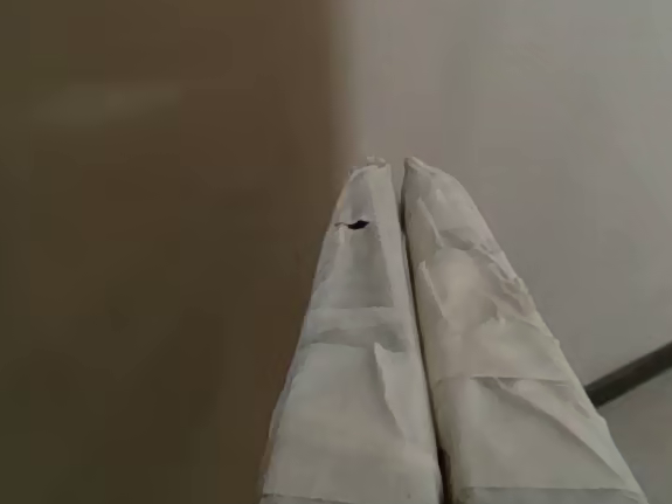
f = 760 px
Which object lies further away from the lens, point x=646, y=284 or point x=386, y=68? point x=646, y=284
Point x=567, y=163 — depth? roughly 526 mm
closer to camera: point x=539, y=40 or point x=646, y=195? point x=539, y=40
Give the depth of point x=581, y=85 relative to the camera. roughly 476 mm
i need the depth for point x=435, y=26 roughly 388 mm
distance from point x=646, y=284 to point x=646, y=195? roughly 151 mm
